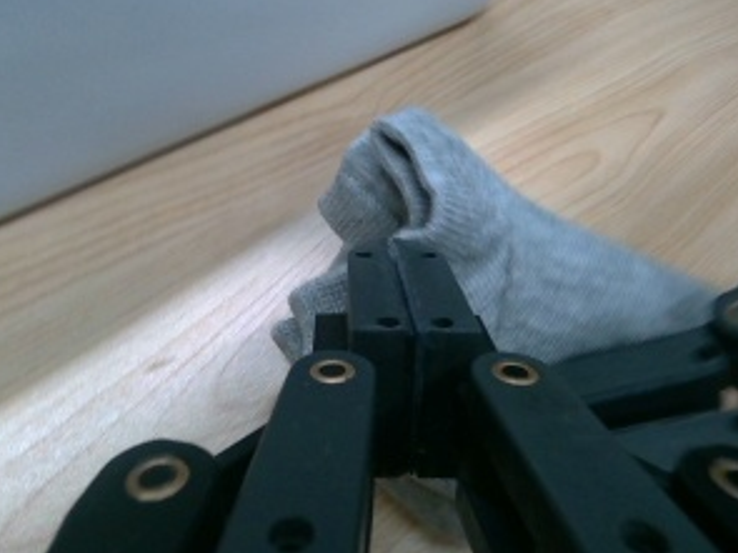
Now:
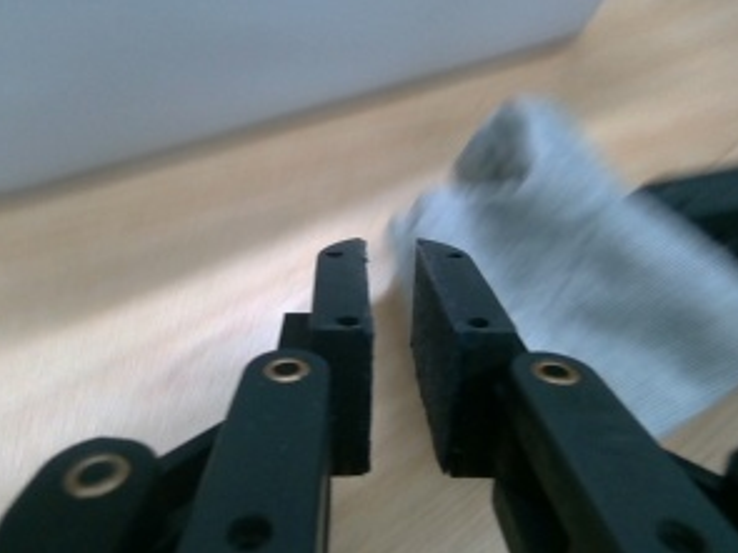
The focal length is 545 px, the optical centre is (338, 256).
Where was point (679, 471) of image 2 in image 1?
on the gripper
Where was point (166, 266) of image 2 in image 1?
[19, 329]
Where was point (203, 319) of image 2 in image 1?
[71, 398]
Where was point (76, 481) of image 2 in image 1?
on the gripper
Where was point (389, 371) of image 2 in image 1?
hidden
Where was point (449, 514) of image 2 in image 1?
out of view
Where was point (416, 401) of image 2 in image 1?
hidden
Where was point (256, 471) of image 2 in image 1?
on the gripper
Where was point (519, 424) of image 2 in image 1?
on the gripper
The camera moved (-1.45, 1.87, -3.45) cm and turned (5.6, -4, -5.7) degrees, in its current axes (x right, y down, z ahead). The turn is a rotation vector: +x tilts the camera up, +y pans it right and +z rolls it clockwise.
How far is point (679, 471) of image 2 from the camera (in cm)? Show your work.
In image 1: it moves with the camera, so can't triangulate
Depth by eye: about 5.2 cm
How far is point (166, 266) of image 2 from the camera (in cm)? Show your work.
In image 1: (19, 329)
Lens distortion: small
With the camera's turn undone = (19, 329) rotated by (-5.6, 4, 5.7) degrees = (56, 350)
Parallax in x = 56 - 166 = -110 px
Pixels from centre = 56 - 338 = -282 px
Depth = (focal length * move right - pixels from centre * move ahead) / parallax = (545 * (-1.45) - (-282) * (-3.45)) / (-110) = (-790.25 - 972.9) / (-110) = -1763.15 / (-110) = 16.0 cm
